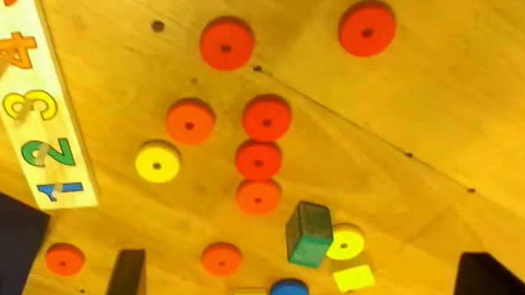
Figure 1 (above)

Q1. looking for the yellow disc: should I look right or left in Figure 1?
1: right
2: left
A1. 2

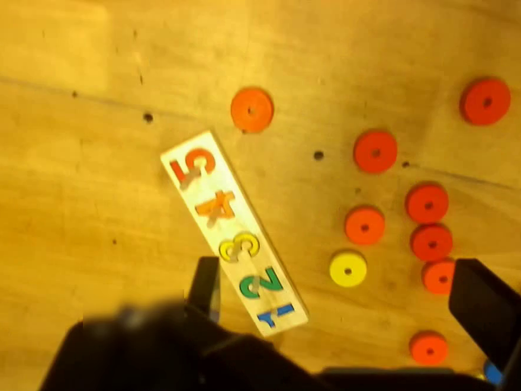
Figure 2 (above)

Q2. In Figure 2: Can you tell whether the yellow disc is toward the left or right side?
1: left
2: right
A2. 2

